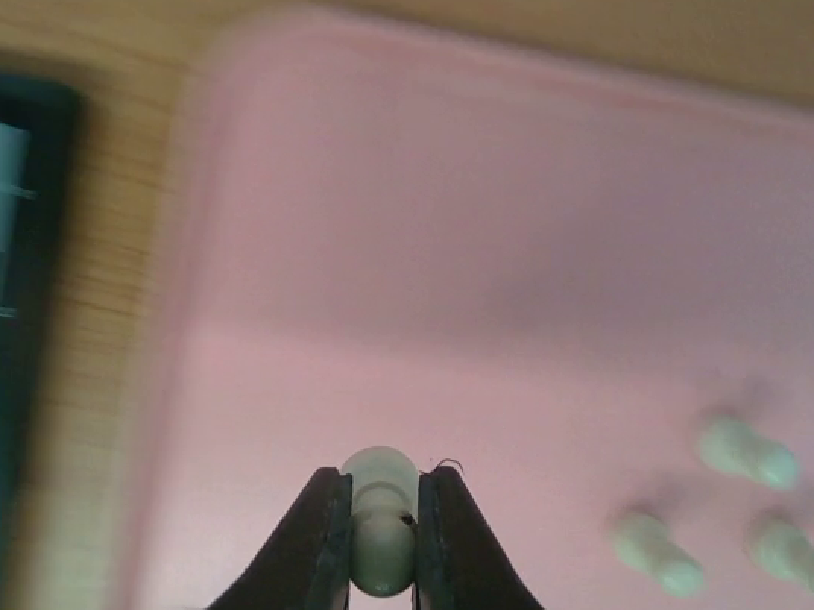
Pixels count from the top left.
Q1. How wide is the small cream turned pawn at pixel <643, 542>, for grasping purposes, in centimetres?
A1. 1.1 centimetres

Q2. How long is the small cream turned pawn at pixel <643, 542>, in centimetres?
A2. 2.6 centimetres

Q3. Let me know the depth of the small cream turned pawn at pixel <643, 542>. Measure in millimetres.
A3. 164 millimetres

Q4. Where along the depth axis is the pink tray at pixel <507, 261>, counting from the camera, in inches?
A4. 6.8 inches

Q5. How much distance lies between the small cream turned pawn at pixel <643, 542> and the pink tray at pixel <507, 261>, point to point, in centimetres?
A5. 8.7 centimetres

